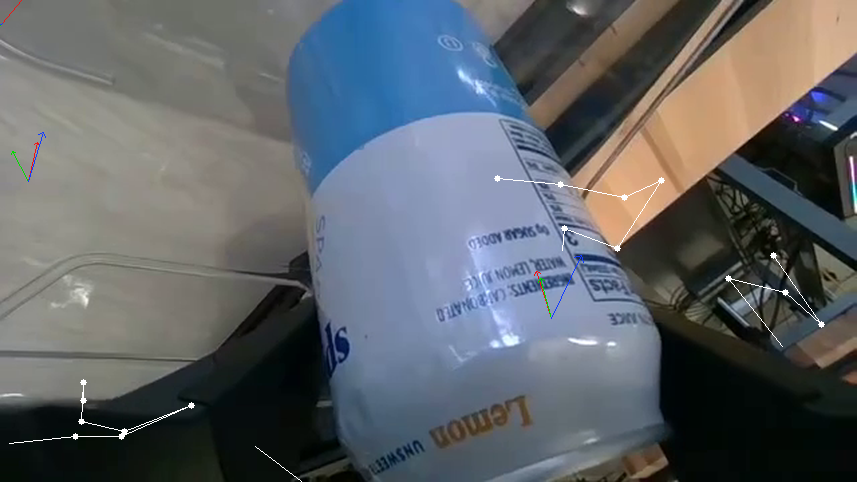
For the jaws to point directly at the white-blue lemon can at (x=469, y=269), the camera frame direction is up.
